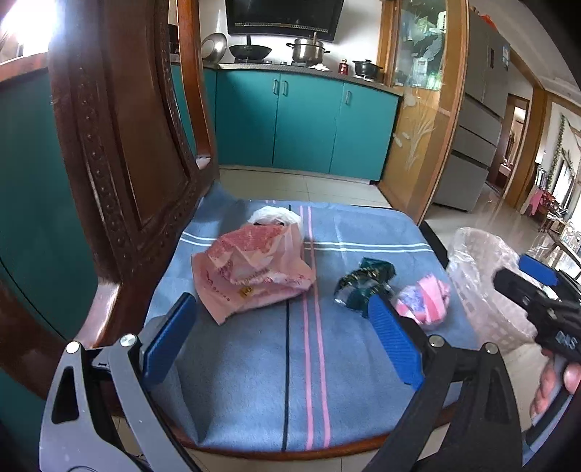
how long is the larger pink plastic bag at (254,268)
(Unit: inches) approx. 4.9 inches
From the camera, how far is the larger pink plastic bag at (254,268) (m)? approx. 0.221 meters
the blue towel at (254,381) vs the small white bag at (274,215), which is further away the small white bag
